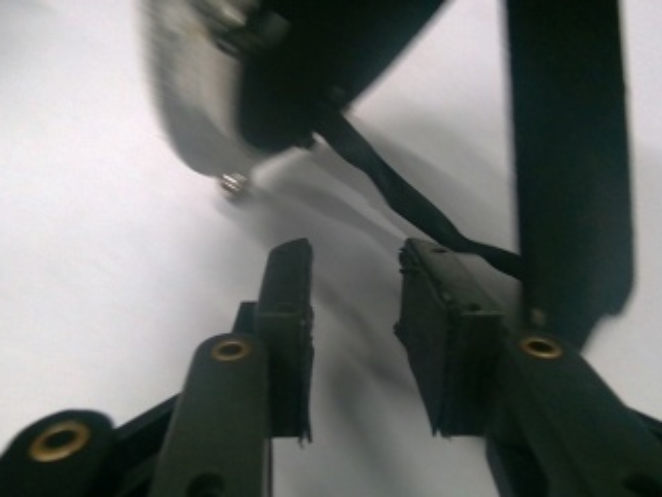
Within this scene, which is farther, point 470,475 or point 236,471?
point 470,475

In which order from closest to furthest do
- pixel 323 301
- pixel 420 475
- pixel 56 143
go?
1. pixel 420 475
2. pixel 323 301
3. pixel 56 143

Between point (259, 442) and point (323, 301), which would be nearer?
point (259, 442)

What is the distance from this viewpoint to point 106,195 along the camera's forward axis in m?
0.16

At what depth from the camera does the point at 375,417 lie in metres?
0.12

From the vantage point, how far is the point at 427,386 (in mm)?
86

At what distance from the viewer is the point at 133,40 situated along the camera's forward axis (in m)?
0.22

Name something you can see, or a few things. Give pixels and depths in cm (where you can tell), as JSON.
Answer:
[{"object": "broad black flat support strip", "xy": [567, 156], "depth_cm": 10.1}, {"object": "thin black twisted cable", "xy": [398, 187]}]

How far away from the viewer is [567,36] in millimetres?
95

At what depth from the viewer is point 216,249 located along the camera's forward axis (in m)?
0.15

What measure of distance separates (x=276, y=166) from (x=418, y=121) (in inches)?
2.57

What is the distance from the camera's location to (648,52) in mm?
233

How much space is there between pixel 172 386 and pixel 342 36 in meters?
0.10

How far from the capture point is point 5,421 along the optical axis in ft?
0.36

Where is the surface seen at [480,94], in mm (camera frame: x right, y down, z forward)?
(68, -70, 204)

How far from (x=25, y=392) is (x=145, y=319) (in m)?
0.04

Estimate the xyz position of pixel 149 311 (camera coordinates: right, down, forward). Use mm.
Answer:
(-54, 19, 132)

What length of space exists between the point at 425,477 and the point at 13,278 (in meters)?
0.13
